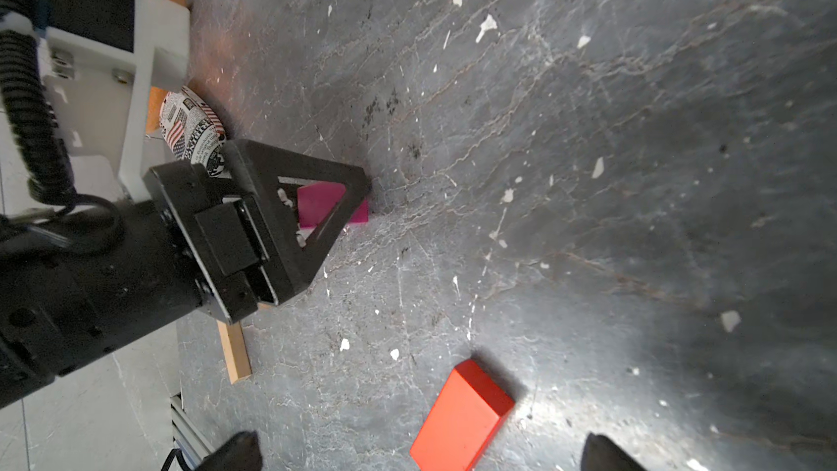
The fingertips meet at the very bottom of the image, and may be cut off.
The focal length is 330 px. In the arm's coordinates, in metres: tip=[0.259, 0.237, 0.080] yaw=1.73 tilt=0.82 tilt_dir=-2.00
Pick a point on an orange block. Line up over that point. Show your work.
Orange block: pixel (470, 410)
Spot straight below the gripper: (533, 377)
Offset right in the picture ≈ -0.023 m
Offset up in the picture ≈ -0.017 m
Picture right, in the arm's axes = (cos(yaw), sin(yaw)) = (cos(1.73), sin(1.73)) = (-0.159, 0.987)
Picture up, in the arm's axes = (-sin(yaw), cos(yaw)) = (-0.987, -0.159)
Move = offset right × picture right + offset up × picture up = -0.023 × (-0.159, 0.987) + (-0.017) × (-0.987, -0.159) = (0.020, -0.020) m
Target = tip + move = (0.259, 0.237) + (0.020, -0.020) = (0.279, 0.217) m
Length of the move = √(0.020² + (-0.020)²) = 0.028 m
Lined up to begin with (within 0.02 m)? 0.028 ≥ 0.02, so no
